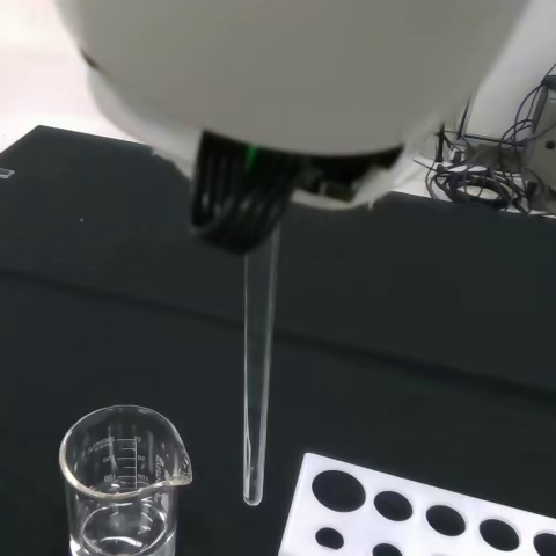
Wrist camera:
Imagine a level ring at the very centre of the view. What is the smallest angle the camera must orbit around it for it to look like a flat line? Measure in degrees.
~34°.
